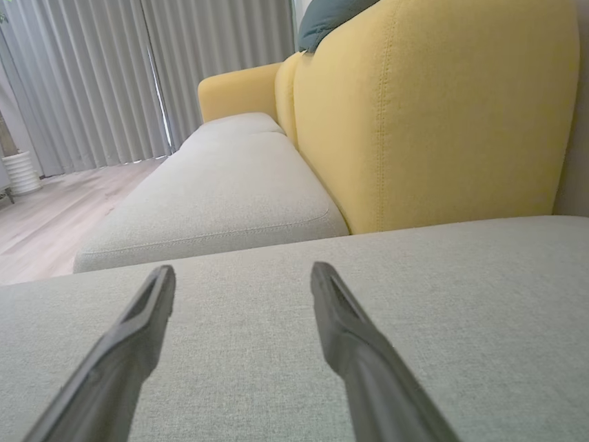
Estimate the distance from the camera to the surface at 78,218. 195 centimeters
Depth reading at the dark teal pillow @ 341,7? 103 centimeters
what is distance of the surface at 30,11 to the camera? 303 centimeters
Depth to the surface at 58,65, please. 323 centimeters
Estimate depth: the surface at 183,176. 93 centimeters
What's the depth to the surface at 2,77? 310 centimeters
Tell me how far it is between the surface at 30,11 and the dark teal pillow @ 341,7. 365 centimeters
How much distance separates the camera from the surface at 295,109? 153 centimeters
